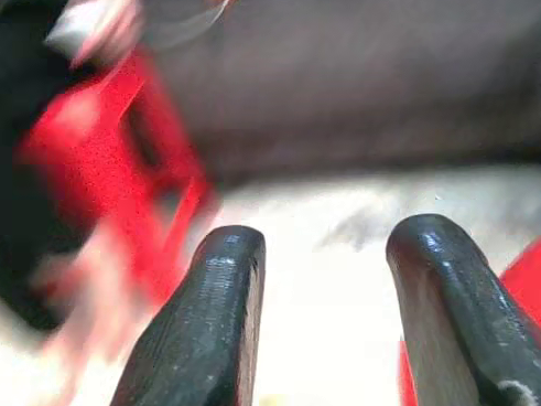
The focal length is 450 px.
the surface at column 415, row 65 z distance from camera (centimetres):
86
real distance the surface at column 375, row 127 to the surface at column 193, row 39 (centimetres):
42
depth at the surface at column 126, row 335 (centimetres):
80
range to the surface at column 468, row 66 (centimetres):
85
